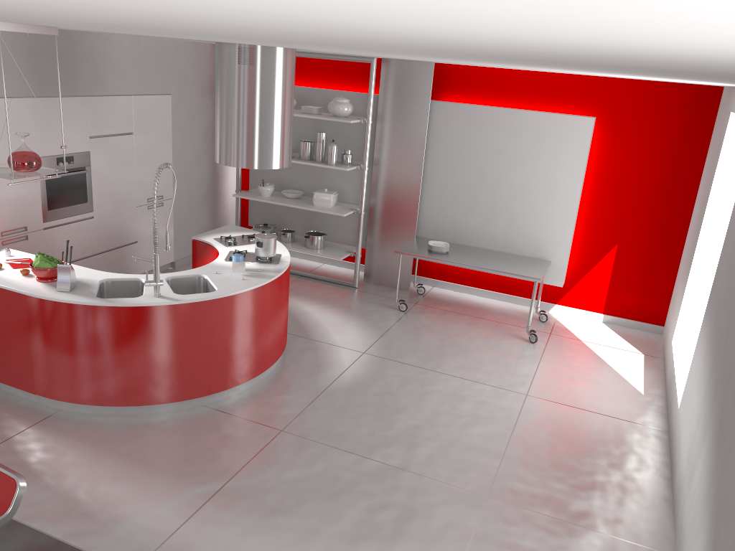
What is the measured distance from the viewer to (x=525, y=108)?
687 cm

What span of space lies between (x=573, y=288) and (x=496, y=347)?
59.9 inches

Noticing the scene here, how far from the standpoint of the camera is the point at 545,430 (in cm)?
485

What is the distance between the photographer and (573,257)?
7089 millimetres

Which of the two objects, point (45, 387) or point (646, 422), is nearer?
point (45, 387)

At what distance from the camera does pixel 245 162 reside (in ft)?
16.9

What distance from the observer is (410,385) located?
5.36 metres

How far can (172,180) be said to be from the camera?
7336 mm

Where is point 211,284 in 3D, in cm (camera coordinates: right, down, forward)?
(-118, 7, 482)

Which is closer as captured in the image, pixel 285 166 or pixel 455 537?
pixel 455 537

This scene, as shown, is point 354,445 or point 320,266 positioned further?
point 320,266

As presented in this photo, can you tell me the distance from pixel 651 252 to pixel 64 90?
6004 millimetres

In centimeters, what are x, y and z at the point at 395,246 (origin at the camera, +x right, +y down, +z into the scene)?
(33, -34, 749)

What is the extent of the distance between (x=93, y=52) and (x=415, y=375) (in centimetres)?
421

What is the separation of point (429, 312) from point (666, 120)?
3094mm

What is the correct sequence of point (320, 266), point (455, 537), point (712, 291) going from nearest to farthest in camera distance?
point (455, 537)
point (712, 291)
point (320, 266)

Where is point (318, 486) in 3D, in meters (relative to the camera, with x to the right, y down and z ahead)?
(-0.31, 1.33, 4.00)

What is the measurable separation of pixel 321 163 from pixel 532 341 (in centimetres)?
298

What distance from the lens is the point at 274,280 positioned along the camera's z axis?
504 cm

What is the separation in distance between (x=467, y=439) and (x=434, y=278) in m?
3.36

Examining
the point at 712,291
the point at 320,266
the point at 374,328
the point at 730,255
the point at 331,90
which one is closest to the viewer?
the point at 730,255

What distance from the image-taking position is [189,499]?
12.4ft

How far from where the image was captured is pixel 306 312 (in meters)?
6.70
